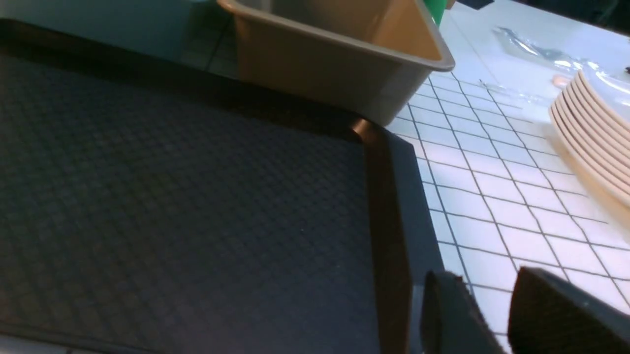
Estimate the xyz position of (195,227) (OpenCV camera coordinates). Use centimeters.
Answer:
(-8.0, 2.7, 27.8)

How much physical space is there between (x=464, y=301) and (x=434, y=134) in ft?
1.275

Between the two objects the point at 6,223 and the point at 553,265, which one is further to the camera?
the point at 553,265

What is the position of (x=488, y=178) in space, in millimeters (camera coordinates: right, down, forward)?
(153, -6, 419)

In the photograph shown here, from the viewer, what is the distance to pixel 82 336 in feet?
0.688

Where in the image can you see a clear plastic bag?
[536, 49]

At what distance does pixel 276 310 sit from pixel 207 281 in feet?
0.137

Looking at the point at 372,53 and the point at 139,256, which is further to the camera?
the point at 372,53

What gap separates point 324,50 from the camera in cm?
37.0

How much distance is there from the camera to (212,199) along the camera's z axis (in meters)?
0.303

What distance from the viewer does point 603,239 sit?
0.384 meters

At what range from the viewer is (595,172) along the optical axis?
44.5cm

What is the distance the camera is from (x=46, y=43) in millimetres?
385

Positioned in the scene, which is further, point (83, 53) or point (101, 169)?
point (83, 53)

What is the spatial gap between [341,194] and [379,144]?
6.9cm

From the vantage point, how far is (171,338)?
0.218 metres

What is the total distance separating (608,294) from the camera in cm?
32.7

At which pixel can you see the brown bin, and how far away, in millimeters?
(334, 64), 382 millimeters

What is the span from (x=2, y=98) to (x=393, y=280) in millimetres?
310
